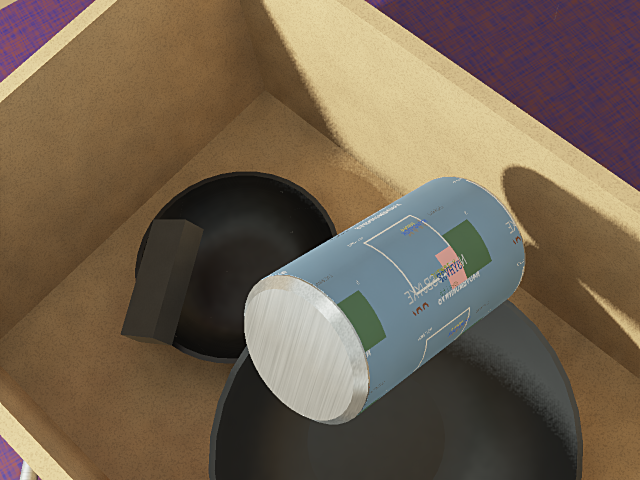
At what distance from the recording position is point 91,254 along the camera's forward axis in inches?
25.92

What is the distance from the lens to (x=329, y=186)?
0.660 meters

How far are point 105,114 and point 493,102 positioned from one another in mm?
222

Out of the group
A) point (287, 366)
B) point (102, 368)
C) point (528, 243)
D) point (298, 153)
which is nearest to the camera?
point (287, 366)

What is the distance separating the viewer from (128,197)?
2.134ft

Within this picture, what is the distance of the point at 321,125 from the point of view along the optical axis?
665 millimetres

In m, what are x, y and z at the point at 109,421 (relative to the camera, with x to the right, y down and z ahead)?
(-0.123, 0.106, 0.612)

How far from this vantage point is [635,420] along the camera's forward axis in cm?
57.9

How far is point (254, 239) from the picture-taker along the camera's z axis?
0.646 meters

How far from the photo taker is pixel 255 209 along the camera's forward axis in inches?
25.49

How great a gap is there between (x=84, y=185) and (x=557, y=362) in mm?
283

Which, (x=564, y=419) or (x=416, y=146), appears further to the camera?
(x=416, y=146)

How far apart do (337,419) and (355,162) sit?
0.908ft

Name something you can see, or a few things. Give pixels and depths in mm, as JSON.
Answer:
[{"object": "can", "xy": [382, 298], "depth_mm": 408}]

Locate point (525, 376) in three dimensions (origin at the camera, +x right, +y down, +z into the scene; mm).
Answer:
(108, 72, 553)

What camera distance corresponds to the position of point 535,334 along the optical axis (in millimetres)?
527

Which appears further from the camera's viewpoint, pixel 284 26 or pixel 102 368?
pixel 102 368
